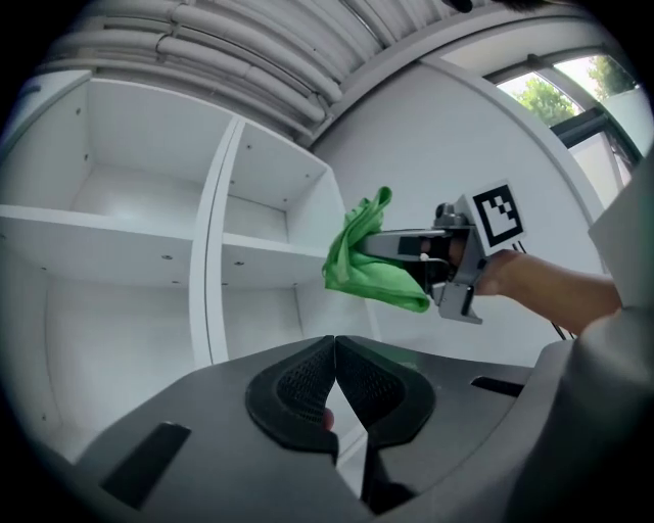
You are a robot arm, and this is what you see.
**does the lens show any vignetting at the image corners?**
Yes, the corners go dark to black.

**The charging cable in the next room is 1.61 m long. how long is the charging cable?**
1.61 m

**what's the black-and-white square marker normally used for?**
It's a fiducial marker, normally used so a camera can track position and orientation.

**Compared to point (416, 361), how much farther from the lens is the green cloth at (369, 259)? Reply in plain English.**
The green cloth at (369, 259) sits 0.121 meters further back.

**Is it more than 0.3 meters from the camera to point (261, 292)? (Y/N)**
Y.

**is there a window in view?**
Yes, there's a window at the upper right.

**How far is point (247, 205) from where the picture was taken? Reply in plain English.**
It's 0.468 meters away.

